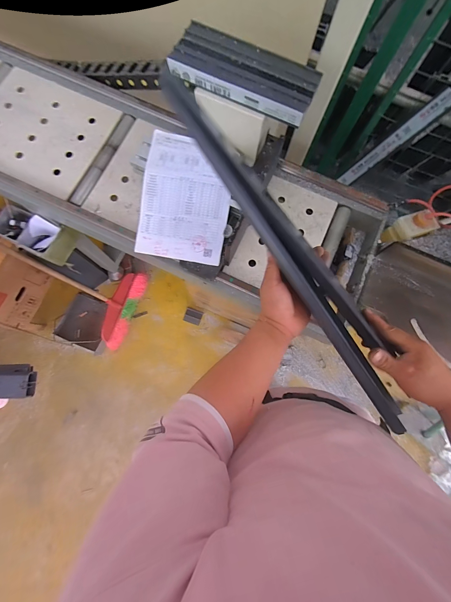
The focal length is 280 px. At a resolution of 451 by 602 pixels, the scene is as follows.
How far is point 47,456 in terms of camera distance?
4.339ft

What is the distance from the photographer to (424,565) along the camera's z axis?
0.618 feet

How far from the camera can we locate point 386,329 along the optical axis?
40.5 centimetres

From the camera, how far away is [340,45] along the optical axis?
22.93 inches

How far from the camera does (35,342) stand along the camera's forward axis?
4.473ft

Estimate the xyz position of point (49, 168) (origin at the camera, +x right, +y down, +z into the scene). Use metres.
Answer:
(-0.465, -0.350, 0.729)

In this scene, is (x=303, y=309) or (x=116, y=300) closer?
(x=303, y=309)

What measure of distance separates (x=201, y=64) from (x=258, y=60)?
11.5 cm

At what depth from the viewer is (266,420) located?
41.0 cm

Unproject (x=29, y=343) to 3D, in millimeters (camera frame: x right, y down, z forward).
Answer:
(-962, 210, 1354)

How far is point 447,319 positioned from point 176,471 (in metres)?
0.71

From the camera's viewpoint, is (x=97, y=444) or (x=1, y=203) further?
(x=97, y=444)

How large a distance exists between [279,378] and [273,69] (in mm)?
1227

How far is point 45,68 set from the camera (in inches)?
30.98

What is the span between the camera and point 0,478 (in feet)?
4.21

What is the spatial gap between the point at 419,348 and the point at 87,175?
834 millimetres

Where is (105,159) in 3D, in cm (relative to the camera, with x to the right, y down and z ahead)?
(-32.8, -38.5, 75.4)

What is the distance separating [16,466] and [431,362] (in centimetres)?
171.0

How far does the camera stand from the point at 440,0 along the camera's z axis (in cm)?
69.7

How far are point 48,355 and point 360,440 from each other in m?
1.48

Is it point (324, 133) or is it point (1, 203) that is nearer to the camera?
point (1, 203)

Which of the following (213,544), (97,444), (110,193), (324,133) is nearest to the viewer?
(213,544)

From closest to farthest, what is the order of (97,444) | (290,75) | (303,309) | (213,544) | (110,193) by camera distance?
(213,544), (303,309), (290,75), (110,193), (97,444)
